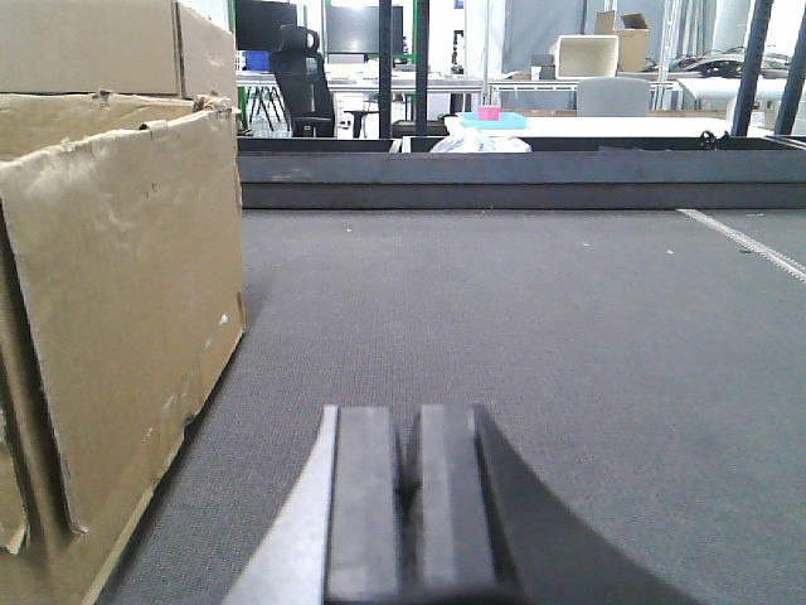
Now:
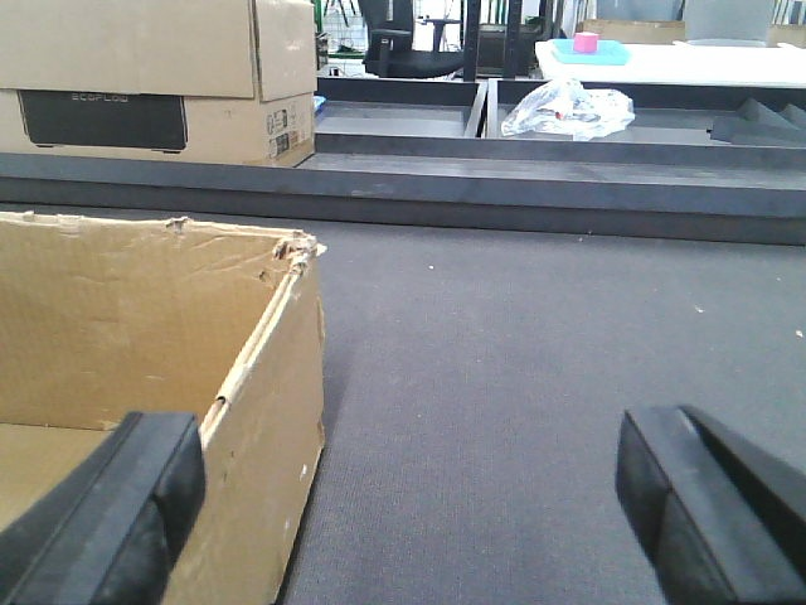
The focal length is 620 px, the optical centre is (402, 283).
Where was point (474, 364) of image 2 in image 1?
[387, 281]
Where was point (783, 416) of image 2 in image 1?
[656, 295]
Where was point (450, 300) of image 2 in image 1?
[365, 248]
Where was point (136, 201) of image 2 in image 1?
hidden
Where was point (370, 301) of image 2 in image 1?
[291, 252]
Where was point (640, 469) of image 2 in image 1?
on the gripper
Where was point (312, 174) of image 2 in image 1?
hidden
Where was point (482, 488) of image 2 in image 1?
[394, 345]
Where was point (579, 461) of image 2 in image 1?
[481, 327]
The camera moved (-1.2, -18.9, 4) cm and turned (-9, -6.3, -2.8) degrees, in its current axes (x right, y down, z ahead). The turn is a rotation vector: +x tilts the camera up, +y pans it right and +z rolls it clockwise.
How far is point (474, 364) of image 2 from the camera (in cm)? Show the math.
In image 1: (387, 281)
Lens distortion: small
With the camera's turn undone = (387, 281) rotated by (9, 6.3, 2.8) degrees = (458, 183)
Disparity in y = 183 - 364 = -181 px
Pixels from centre = 183 - 283 = -100 px
Depth = (focal length · move down - pixels from centre · move ahead) / disparity = (620 · (-18.9) - (-100) · 4) / (-181) = (-11718 - (-400)) / (-181) = -11318 / (-181) = 62.5 cm
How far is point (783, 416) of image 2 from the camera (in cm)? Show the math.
In image 1: (656, 295)
Lens distortion: small
With the camera's turn undone = (656, 295) rotated by (9, 6.3, 2.8) degrees = (744, 210)
Disparity in y = 210 - 416 = -206 px
Pixels from centre = 210 - 283 = -73 px
Depth = (focal length · move down - pixels from centre · move ahead) / disparity = (620 · (-18.9) - (-73) · 4) / (-206) = (-11718 - (-292)) / (-206) = -11426 / (-206) = 55.5 cm
